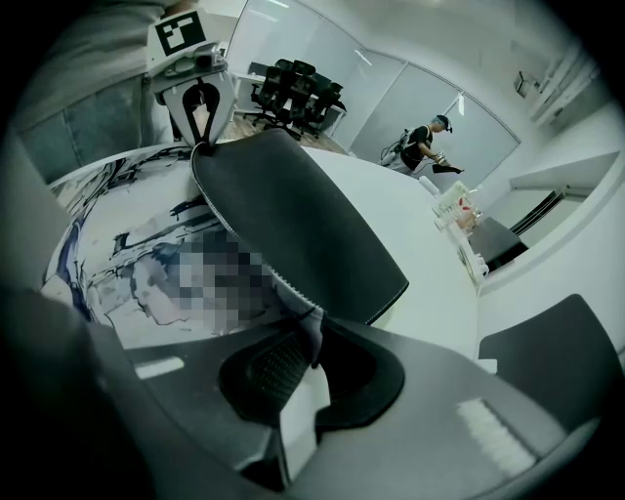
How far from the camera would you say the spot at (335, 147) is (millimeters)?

Around 2797 mm.

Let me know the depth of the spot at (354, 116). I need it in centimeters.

248.4 cm, roughly.

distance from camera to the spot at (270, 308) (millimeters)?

The camera is 107 mm from the spot at (270, 308).

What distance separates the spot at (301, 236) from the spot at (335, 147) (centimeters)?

I get 340.1 cm.

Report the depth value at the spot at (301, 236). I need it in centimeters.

The spot at (301, 236) sits about 13.8 cm away.

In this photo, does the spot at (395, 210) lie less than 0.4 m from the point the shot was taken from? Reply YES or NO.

YES

